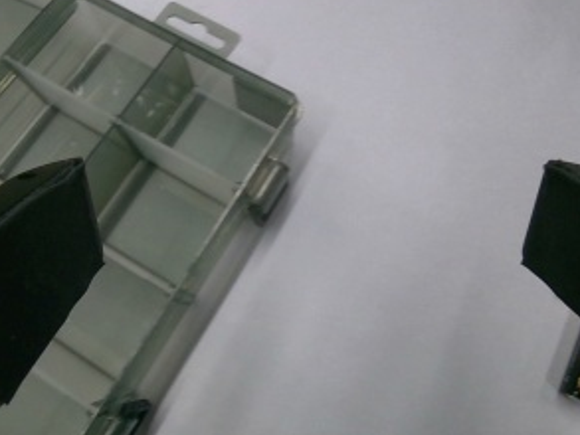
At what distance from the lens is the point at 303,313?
20.1 cm

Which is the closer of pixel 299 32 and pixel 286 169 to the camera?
pixel 286 169

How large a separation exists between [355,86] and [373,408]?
0.536 ft

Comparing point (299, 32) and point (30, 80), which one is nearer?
point (30, 80)

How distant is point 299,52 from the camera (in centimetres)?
24.2

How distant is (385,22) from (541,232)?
19.9 cm

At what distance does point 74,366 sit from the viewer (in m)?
0.192

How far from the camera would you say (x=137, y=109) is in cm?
19.2

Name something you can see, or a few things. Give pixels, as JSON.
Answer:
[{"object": "box", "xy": [165, 173]}]

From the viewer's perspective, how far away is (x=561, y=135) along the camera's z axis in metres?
0.229

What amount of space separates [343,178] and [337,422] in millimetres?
114

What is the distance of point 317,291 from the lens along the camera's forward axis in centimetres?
20.4

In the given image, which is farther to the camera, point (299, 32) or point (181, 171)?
point (299, 32)

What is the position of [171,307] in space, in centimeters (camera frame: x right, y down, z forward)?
(-4.6, 3.5, 16.7)

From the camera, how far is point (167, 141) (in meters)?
0.224

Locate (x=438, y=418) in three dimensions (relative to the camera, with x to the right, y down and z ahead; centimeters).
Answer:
(6.5, 8.8, 18.9)

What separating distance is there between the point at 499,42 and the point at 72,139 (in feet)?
0.802

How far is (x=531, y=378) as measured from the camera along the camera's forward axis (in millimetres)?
194
